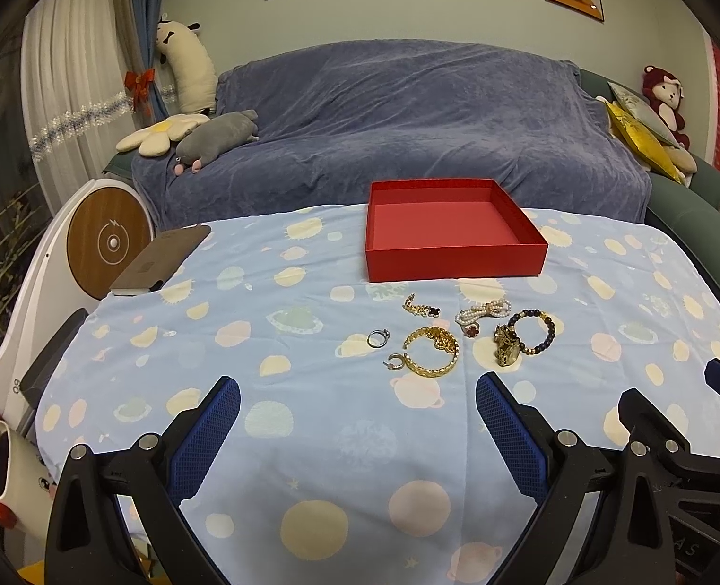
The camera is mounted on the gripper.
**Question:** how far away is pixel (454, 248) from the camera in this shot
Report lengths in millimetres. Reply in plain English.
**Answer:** Along the camera's viewing axis, pixel (454, 248) is 333 mm out.

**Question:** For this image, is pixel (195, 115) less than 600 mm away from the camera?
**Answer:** no

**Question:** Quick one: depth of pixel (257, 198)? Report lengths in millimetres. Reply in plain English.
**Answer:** Along the camera's viewing axis, pixel (257, 198) is 981 mm out.

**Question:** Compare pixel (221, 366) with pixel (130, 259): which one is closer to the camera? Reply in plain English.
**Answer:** Between pixel (130, 259) and pixel (221, 366), the nearer to the camera turns out to be pixel (221, 366).

